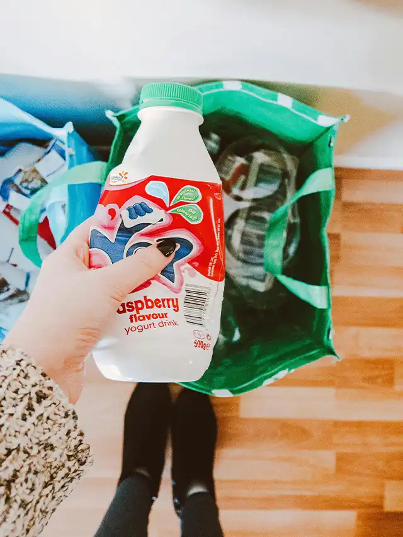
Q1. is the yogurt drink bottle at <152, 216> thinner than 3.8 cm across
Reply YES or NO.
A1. NO

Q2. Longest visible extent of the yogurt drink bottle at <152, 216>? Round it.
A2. Approximately 18 cm.

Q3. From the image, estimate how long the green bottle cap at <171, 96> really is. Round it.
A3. Roughly 4 cm at its longest.

